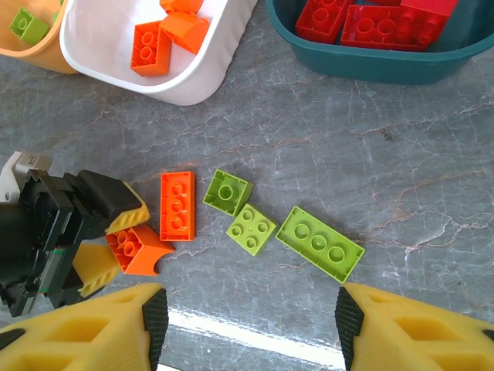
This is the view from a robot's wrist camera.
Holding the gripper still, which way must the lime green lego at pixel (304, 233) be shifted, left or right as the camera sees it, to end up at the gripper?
Left.
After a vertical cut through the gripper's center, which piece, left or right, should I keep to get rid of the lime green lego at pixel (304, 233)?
Left.
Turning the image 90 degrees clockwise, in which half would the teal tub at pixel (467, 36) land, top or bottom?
Bottom.
